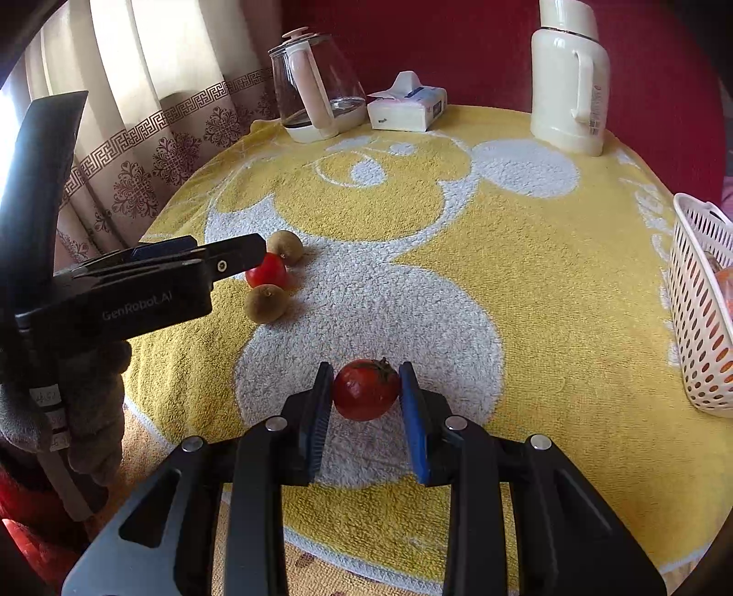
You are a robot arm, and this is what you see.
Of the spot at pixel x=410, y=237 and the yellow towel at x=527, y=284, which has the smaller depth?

yellow towel at x=527, y=284

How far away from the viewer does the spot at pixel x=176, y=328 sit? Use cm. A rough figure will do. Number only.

19

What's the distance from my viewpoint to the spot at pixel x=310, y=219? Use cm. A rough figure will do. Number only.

25

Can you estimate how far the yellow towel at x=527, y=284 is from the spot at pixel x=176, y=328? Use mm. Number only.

262

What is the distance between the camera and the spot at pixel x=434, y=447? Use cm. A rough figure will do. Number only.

7

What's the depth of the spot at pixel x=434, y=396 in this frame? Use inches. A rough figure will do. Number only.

4

